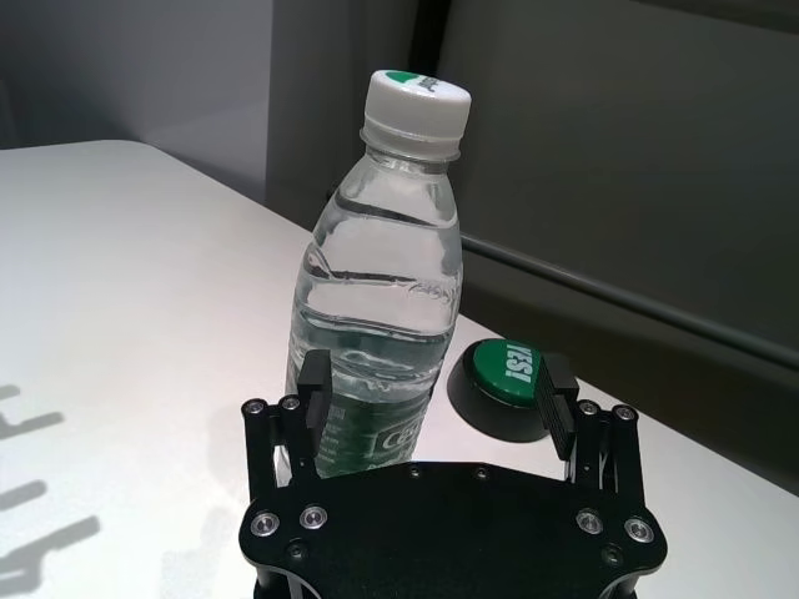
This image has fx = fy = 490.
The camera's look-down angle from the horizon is 32 degrees.
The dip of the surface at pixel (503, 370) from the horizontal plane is 12 degrees.
